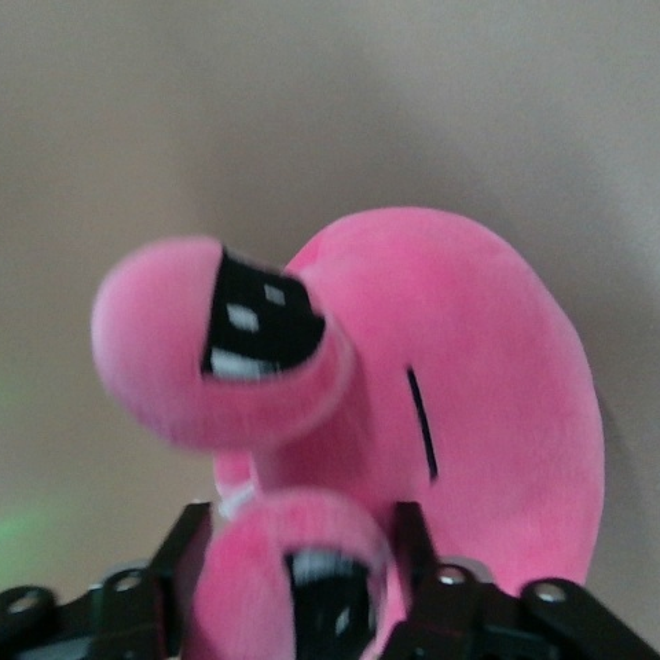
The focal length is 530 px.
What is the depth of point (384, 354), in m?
0.18
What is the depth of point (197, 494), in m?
0.36
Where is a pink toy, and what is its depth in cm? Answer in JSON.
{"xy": [409, 365], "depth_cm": 18.2}
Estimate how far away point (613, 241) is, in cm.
24.1
